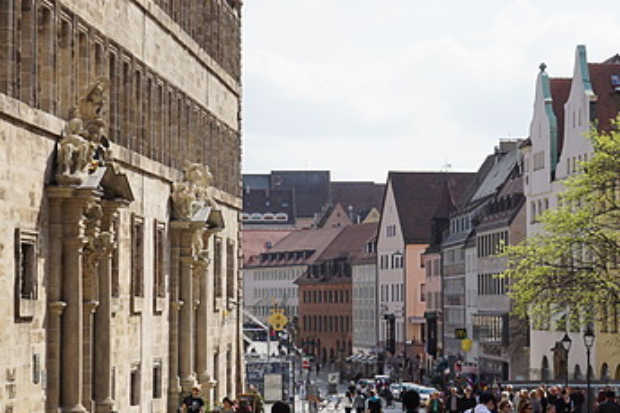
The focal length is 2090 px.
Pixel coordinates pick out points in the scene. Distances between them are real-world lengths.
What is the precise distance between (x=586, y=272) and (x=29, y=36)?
34.5m

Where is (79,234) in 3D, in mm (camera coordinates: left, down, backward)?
(3954, 478, -35982)

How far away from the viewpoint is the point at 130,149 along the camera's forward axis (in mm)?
44555

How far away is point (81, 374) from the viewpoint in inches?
1473

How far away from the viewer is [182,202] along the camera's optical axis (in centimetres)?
5081

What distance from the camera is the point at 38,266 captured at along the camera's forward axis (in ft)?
113

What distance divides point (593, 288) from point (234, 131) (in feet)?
40.9

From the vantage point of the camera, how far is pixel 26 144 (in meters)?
33.7

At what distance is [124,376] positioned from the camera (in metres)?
43.0

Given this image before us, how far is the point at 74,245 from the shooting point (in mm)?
35988

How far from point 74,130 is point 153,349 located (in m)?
11.9

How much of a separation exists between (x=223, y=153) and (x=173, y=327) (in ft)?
44.3

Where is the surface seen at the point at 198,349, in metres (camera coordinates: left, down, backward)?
(2.94, 3.76, -55.25)

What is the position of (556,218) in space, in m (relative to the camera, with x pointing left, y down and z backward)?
(-7.98, 0.38, -67.78)

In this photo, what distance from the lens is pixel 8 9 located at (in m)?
32.7

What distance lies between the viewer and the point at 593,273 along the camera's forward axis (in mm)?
65775

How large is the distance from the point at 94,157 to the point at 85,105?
1.03 metres
